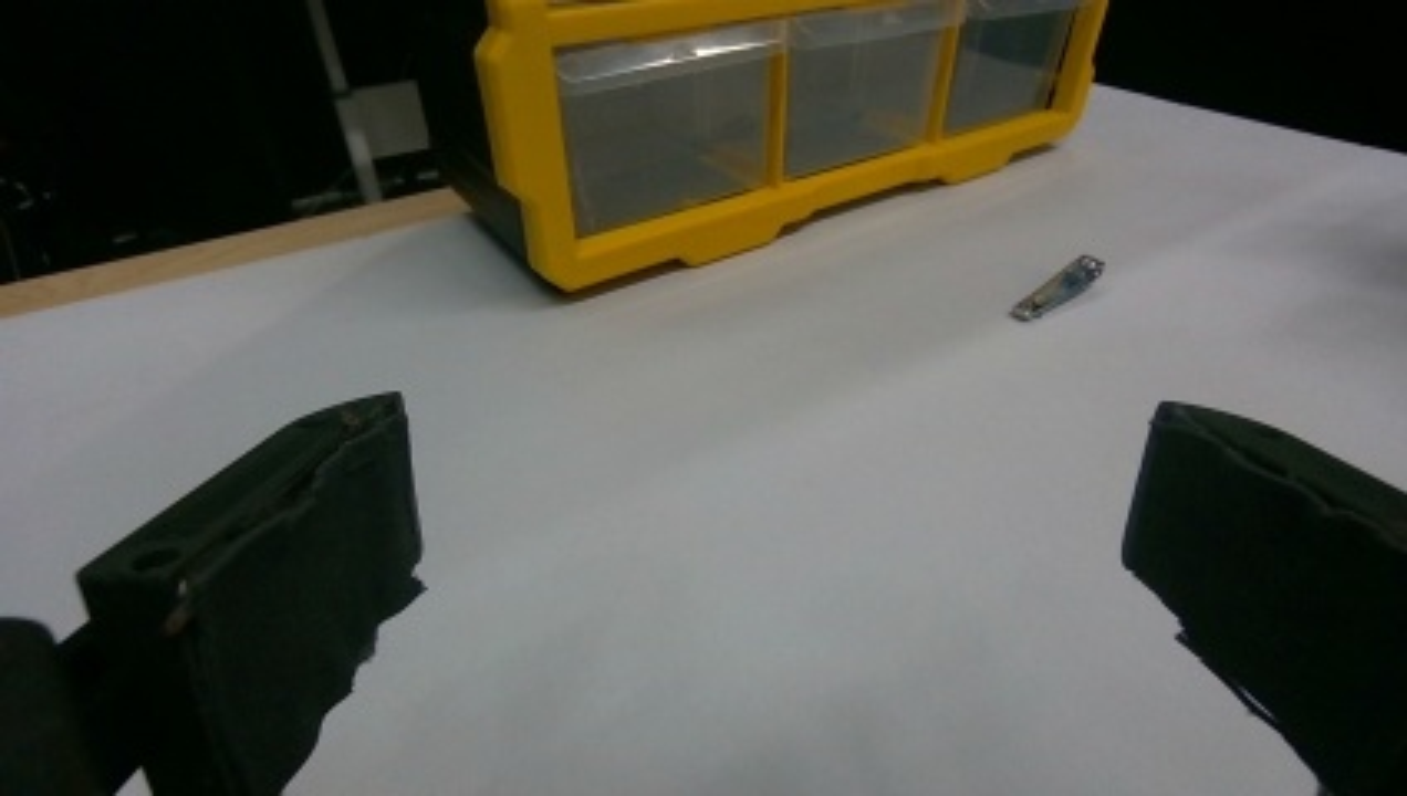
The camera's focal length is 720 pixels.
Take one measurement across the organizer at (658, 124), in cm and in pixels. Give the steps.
Real span ≈ 37.0 cm
Edge pixels: (436, 145), (1036, 145)
Span in the image = 1036 - 436 = 600 px
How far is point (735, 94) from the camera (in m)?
0.34
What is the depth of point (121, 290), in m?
0.35
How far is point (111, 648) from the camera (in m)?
0.06
